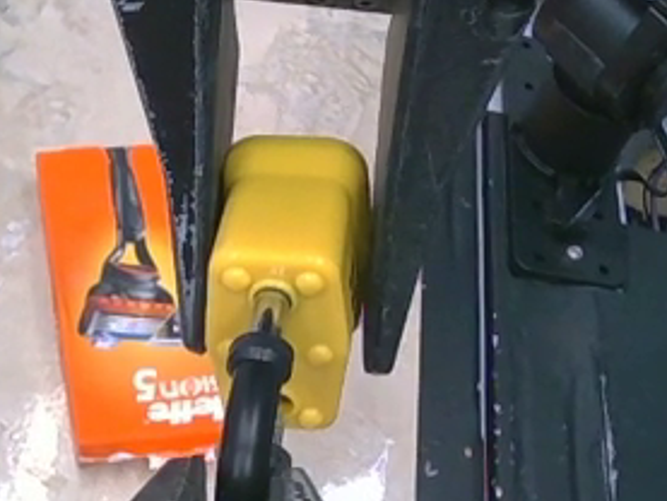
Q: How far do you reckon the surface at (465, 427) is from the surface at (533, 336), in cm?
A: I'd say 7.2 centimetres.
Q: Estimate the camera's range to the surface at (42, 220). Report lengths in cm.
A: It's roughly 50.3 centimetres from the lens.
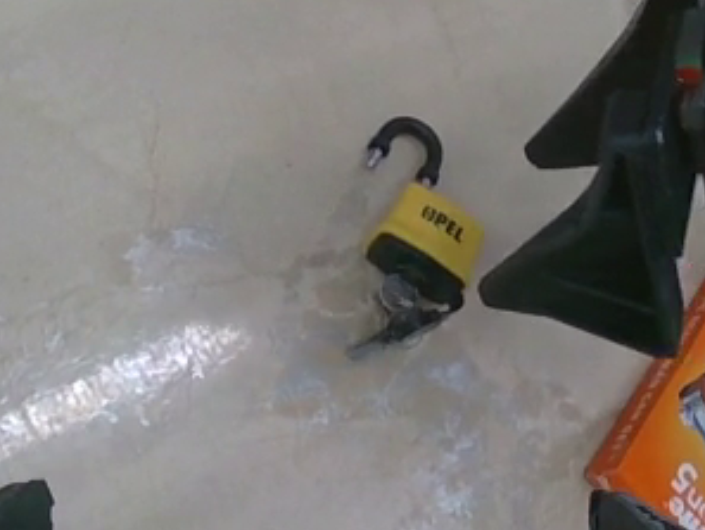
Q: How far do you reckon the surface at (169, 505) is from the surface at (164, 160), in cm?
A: I'd say 14.4 centimetres.
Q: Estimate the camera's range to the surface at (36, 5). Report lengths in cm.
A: It's roughly 39.6 centimetres from the lens.
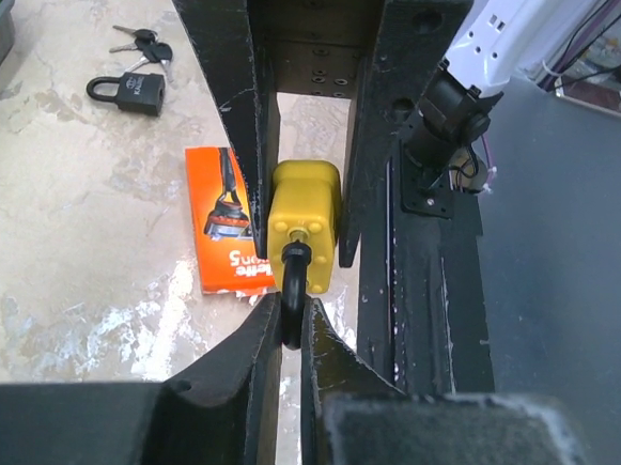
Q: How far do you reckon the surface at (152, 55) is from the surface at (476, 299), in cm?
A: I'd say 52.7 centimetres.
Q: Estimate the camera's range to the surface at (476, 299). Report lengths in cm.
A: It's roughly 48.3 centimetres from the lens.
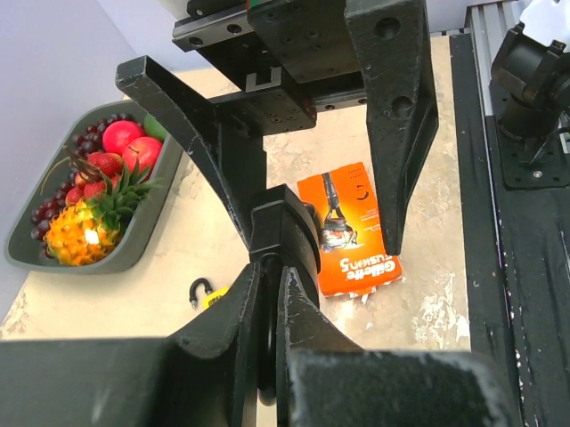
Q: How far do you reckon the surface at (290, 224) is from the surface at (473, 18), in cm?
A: I'd say 65.5 centimetres.
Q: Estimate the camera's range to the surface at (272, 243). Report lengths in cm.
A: It's roughly 15.3 centimetres from the lens.
